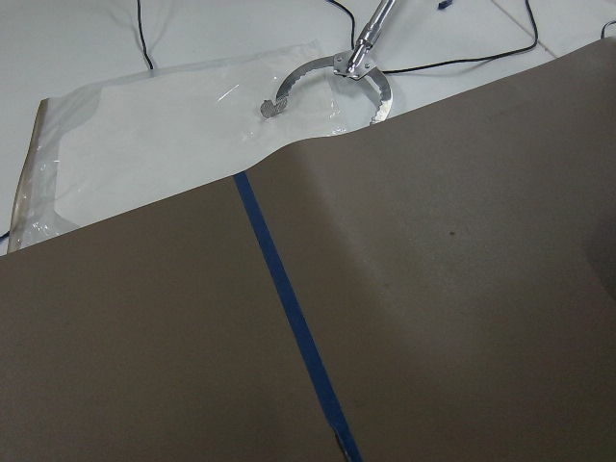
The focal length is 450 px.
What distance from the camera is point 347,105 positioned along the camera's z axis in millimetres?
528

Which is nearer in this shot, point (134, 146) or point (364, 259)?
point (364, 259)

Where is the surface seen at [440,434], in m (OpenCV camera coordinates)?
(0.072, 0.110, 0.245)

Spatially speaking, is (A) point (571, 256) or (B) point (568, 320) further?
(A) point (571, 256)

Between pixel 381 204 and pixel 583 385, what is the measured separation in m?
0.165

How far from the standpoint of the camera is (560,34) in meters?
0.563

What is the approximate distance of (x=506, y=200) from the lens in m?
0.318

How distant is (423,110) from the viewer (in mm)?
370

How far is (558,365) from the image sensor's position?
10.13 inches

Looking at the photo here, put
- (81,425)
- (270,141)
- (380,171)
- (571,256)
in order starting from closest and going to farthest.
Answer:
1. (81,425)
2. (571,256)
3. (380,171)
4. (270,141)

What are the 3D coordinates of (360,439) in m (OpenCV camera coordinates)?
(0.029, 0.114, 0.247)

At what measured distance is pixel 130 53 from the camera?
617 mm

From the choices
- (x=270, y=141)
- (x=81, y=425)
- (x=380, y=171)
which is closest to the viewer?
(x=81, y=425)

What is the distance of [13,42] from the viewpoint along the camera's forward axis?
0.656m

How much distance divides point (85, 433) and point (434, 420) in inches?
7.96

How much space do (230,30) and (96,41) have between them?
7.66 inches

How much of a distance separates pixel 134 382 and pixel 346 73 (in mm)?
409

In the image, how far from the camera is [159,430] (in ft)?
0.851

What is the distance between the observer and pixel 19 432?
26.5cm

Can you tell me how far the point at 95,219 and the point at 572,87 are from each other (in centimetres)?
46.0

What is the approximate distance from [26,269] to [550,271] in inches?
14.24

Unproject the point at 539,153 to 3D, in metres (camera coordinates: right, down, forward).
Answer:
(0.174, -0.060, 0.337)
